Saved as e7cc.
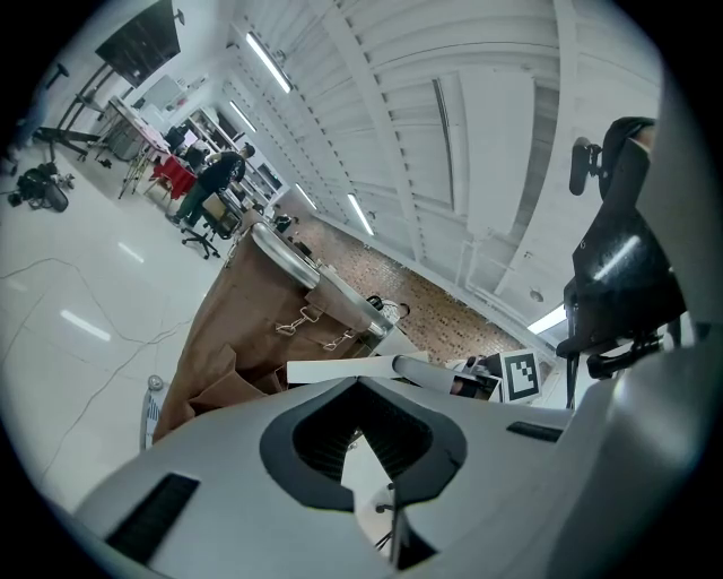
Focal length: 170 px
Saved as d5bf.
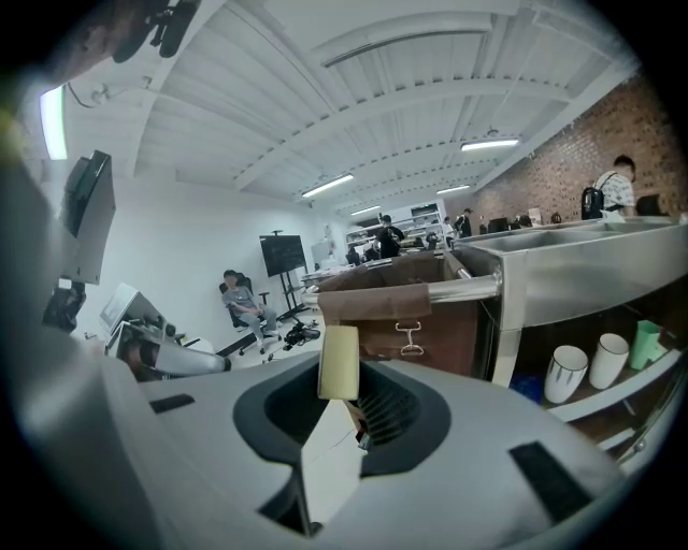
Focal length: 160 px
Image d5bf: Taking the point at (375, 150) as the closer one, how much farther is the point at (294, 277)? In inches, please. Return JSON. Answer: {"answer_in": 47.3}
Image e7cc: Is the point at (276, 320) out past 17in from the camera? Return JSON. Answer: {"answer": false}
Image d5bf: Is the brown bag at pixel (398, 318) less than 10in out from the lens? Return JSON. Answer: {"answer": true}
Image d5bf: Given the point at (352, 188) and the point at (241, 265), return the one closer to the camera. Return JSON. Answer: {"answer": "point at (241, 265)"}
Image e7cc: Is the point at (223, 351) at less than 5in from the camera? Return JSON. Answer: {"answer": false}
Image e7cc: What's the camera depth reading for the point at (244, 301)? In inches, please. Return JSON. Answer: {"answer_in": 9.0}
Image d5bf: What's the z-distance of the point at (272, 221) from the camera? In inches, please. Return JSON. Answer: {"answer_in": 142.3}
